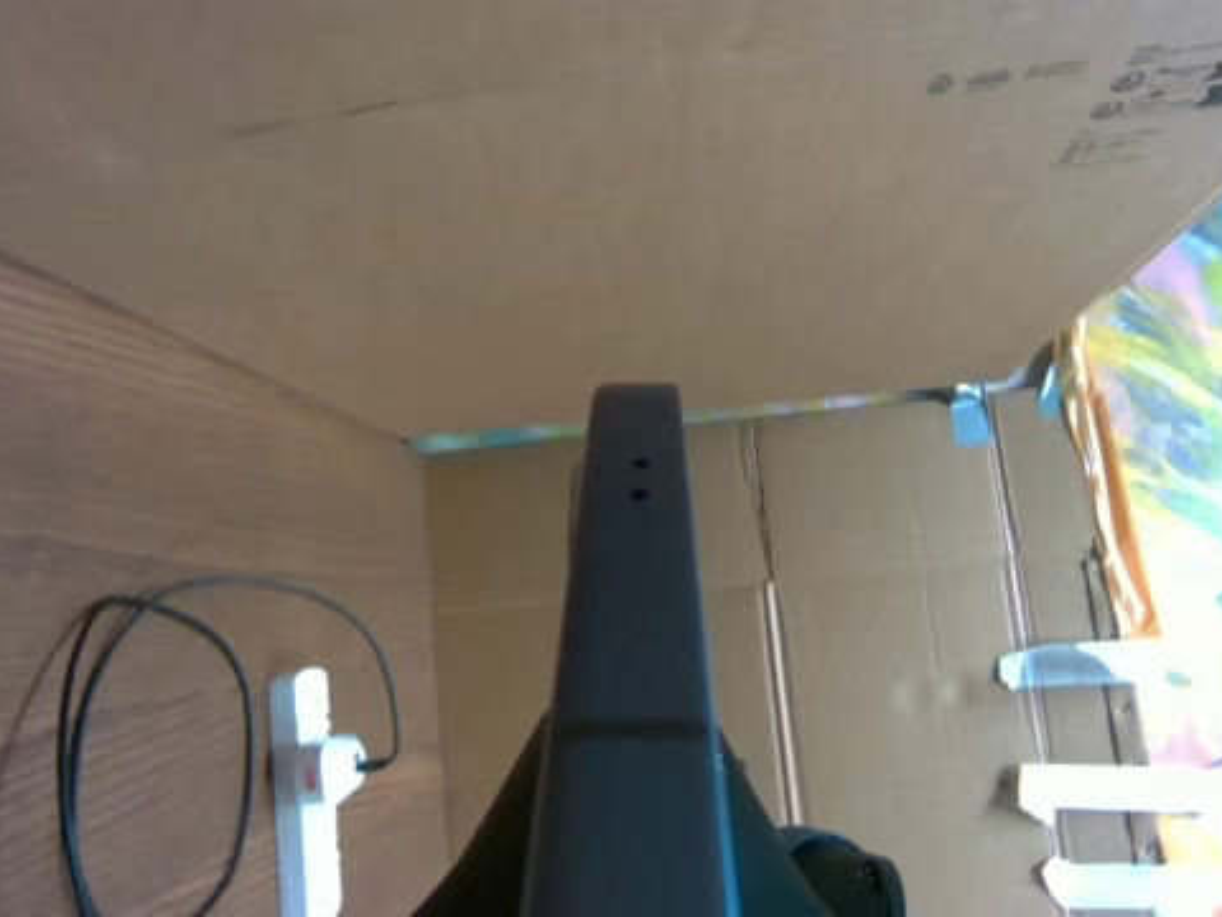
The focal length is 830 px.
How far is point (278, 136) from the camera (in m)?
0.385
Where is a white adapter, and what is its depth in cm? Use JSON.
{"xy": [316, 755], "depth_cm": 65.8}
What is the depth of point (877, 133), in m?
0.443
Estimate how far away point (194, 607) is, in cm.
59.4
